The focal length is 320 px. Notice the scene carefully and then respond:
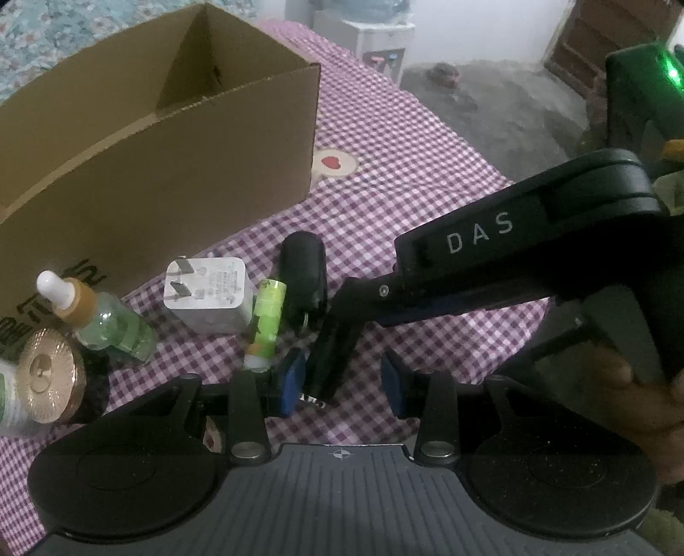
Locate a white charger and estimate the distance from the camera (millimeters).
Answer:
(210,294), 145 millimeters

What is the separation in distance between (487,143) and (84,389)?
1.264 m

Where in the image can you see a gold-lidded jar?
(46,377)

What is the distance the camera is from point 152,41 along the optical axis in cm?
19.2

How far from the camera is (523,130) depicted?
112.5 cm

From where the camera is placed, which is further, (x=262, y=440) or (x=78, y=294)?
(x=78, y=294)

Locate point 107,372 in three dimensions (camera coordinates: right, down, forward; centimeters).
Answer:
(-15.3, 5.8, 15.9)

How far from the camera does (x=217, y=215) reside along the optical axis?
185 millimetres

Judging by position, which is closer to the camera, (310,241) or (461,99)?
(310,241)

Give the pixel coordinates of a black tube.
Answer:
[331, 364]

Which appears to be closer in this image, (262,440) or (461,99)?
(262,440)

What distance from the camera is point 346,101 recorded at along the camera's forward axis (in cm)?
30.3

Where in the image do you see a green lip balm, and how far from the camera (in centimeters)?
(267, 324), 17.1 centimeters

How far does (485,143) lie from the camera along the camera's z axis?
1019mm

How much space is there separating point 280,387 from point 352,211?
0.538 feet

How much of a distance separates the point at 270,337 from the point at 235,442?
10.8 centimetres

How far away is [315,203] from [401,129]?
134 millimetres

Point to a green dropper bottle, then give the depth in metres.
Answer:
(107, 329), 0.122 metres

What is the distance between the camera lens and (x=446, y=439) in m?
0.064

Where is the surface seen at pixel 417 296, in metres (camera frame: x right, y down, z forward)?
(0.027, 0.005, 0.116)

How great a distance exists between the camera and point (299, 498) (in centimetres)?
4.7

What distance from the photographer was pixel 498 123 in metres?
1.104

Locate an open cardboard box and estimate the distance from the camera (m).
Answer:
(170, 162), 0.129 m
